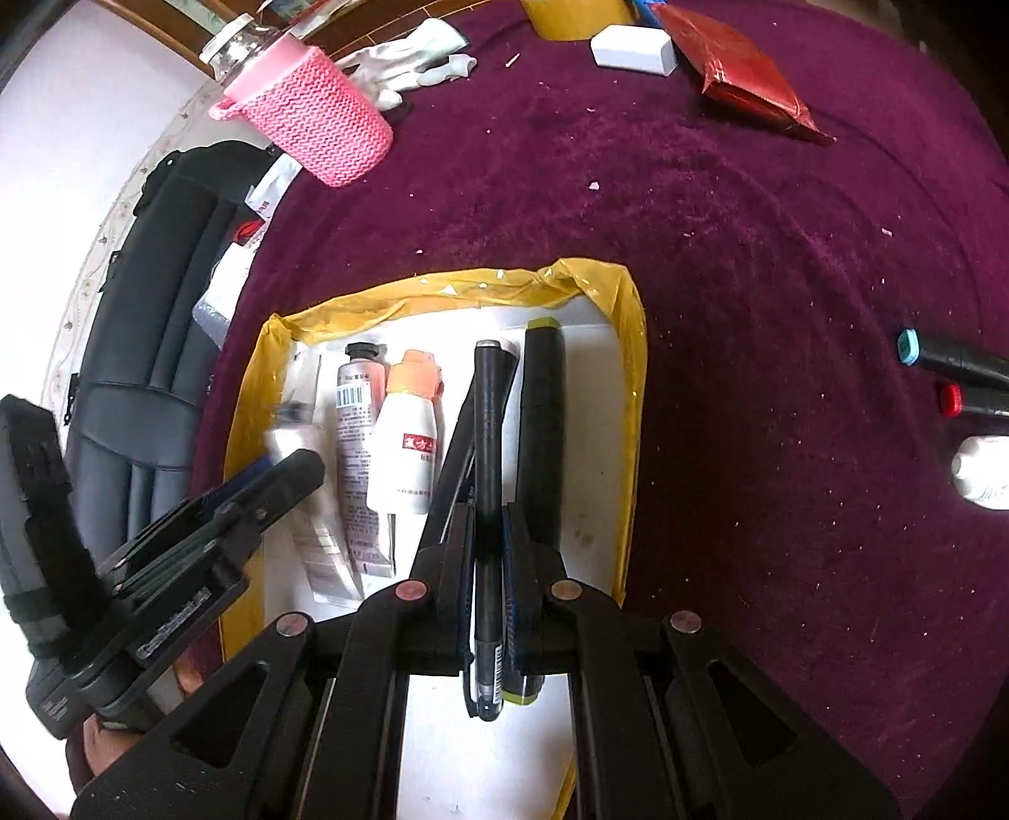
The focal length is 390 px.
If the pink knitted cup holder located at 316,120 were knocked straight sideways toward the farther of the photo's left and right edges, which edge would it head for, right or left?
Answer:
right
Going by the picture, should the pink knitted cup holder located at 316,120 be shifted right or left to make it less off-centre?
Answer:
right
